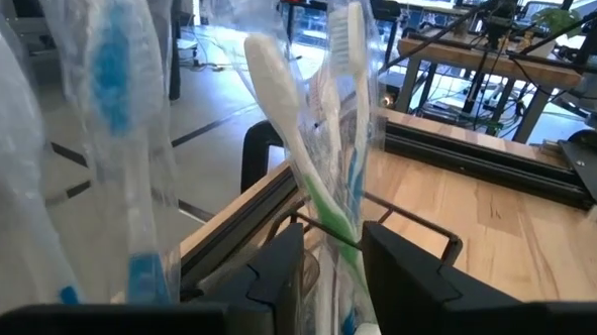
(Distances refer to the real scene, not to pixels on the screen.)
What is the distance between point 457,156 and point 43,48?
3363 mm

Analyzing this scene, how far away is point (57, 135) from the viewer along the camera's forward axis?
2.044 metres

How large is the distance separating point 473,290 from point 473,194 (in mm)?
372

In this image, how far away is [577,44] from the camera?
1.521 meters

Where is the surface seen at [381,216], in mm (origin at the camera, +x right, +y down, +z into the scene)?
(84, 50, 329)

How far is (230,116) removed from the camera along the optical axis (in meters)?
2.715

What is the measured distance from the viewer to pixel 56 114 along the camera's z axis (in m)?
2.290

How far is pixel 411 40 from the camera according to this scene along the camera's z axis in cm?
159.4

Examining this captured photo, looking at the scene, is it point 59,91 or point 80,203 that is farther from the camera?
point 59,91

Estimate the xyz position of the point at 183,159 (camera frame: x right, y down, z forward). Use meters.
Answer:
(-0.708, -0.046, 2.032)

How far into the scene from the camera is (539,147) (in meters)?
0.529

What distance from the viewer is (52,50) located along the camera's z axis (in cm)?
277.3

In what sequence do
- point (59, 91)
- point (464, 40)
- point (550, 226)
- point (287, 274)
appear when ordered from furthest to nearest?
1. point (59, 91)
2. point (464, 40)
3. point (550, 226)
4. point (287, 274)

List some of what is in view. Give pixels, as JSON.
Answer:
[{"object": "wrapped green-and-white toothbrush", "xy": [330, 209]}]

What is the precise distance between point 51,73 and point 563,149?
12.165 feet

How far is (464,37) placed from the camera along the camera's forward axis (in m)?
1.723

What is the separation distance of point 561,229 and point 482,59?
51.03 inches

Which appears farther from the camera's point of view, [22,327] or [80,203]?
[80,203]
